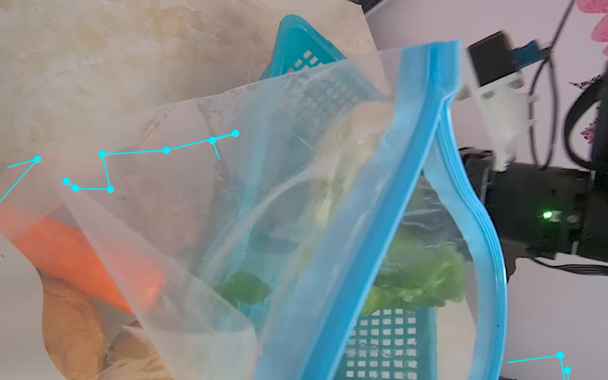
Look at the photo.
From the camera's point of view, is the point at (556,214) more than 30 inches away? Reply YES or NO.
NO
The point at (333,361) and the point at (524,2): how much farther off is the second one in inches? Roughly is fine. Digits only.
25
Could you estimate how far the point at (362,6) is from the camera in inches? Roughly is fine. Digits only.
33
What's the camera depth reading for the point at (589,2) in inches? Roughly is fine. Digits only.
27
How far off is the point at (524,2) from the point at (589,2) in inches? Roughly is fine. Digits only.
3
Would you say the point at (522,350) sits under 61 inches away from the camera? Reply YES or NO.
YES
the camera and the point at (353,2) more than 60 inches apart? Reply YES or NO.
NO
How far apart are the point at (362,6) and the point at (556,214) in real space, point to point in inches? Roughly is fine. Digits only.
25
